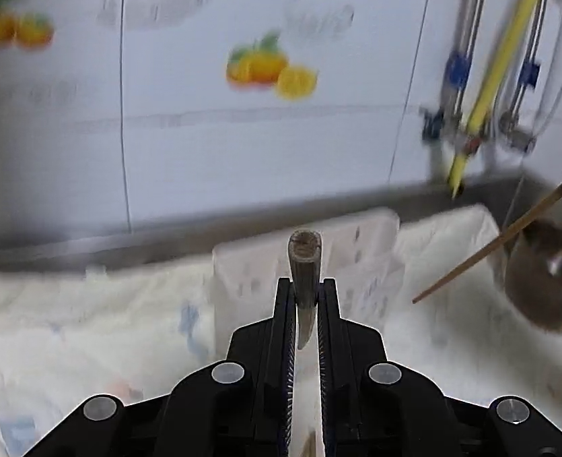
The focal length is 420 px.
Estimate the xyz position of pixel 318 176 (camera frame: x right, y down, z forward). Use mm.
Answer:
(44, -62, 487)

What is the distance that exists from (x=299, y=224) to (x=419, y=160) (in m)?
0.200

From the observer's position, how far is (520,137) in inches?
20.08

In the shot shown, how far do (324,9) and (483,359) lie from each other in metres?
0.435

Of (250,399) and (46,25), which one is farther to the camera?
(46,25)

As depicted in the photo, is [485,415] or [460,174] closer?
[485,415]

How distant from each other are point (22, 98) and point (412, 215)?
1.635ft

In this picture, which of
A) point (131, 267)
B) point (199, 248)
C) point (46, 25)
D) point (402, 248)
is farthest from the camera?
point (402, 248)

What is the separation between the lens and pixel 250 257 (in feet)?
1.211

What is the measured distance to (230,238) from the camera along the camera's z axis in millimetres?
448

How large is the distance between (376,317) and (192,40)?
1.080 ft

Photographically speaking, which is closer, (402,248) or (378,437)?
(378,437)

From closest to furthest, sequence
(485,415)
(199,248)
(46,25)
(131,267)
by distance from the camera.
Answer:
1. (485,415)
2. (46,25)
3. (131,267)
4. (199,248)

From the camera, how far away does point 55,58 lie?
295 millimetres

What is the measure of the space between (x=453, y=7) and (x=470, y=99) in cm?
14.3

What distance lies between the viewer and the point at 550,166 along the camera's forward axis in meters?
0.613

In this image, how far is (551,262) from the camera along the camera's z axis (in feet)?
1.826

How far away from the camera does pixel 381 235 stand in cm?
43.5

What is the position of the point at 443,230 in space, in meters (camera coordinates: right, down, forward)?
(0.242, 0.007, 0.588)

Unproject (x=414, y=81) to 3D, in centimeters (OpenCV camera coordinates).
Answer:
(16.3, -17.7, 46.6)

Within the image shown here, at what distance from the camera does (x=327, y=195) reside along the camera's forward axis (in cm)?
50.9

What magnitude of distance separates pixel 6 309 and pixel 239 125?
308 millimetres

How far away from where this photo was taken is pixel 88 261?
0.383m
